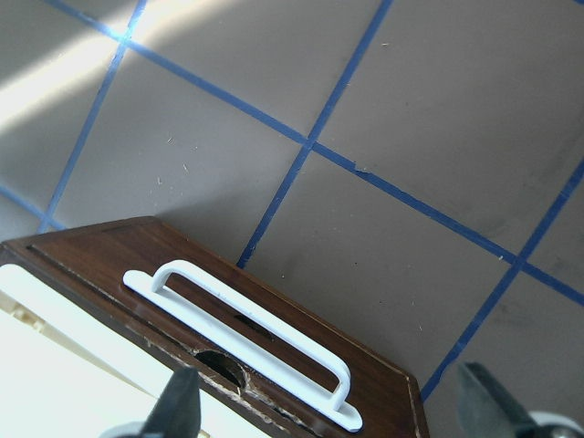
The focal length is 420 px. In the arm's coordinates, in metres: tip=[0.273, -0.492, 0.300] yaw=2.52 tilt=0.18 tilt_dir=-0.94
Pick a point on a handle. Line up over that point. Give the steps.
Handle: pixel (329, 403)
Where the gripper would land: (354, 260)
Offset right in the picture ≈ -0.013 m
Offset up in the picture ≈ -0.080 m
Picture right, in the arm's axes = (cos(yaw), sin(yaw)) = (cos(2.52), sin(2.52)) = (-0.813, 0.582)
Picture up, in the arm's axes = (-sin(yaw), cos(yaw)) = (-0.582, -0.813)
Move = offset right · picture right + offset up · picture up = -0.013 · (-0.813, 0.582) + (-0.080) · (-0.582, -0.813) = (0.057, 0.057) m
New position = tip + move = (0.273, -0.492) + (0.057, 0.057) = (0.330, -0.435) m
Distance to move = √(0.057² + 0.057²) = 0.081 m
Lined up before moving (within 0.02 m)? 0.081 ≥ 0.02, so no
